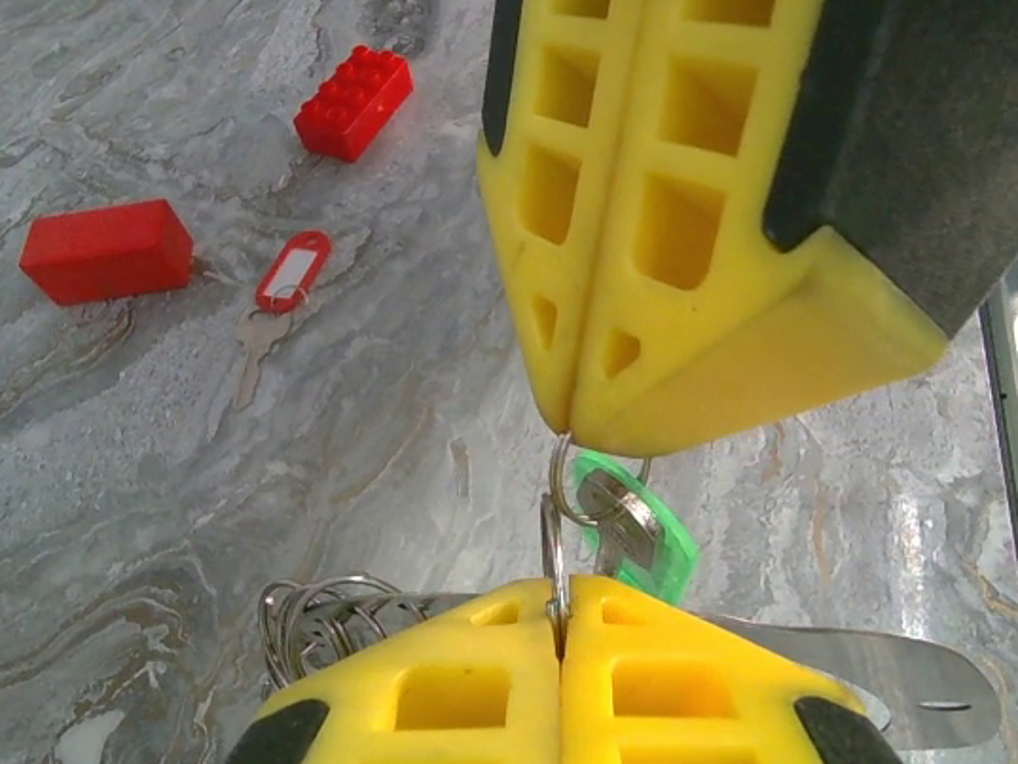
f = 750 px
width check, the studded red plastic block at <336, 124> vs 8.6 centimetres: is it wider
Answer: No.
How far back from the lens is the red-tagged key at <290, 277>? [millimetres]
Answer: 336 millimetres.
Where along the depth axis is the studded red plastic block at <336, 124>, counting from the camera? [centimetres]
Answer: 36.6 centimetres.
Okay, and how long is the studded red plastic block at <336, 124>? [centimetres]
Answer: 6.6 centimetres.
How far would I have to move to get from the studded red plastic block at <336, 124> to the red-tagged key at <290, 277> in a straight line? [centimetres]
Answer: 8.5 centimetres.
